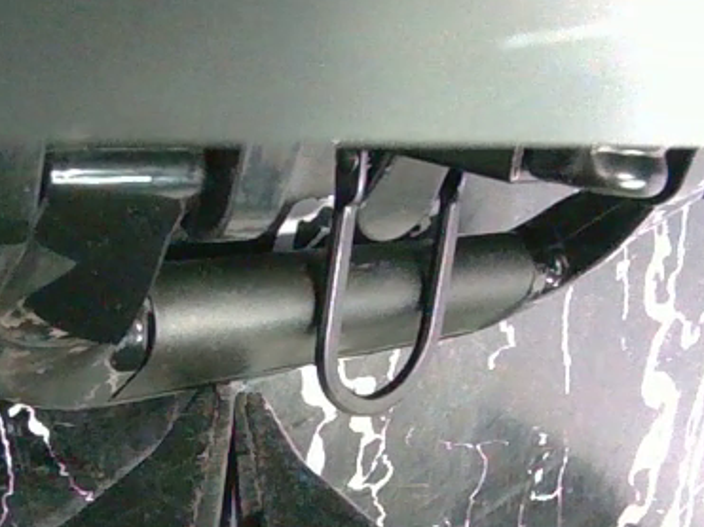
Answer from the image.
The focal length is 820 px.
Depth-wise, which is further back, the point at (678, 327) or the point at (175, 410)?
The point at (678, 327)
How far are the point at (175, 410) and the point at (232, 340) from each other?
0.032 m
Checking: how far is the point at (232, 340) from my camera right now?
0.125 m
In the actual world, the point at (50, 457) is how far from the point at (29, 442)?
0.005 m
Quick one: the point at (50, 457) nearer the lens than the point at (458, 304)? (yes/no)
Yes
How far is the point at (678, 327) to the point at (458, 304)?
0.156 m
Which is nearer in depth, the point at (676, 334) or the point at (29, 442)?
The point at (29, 442)
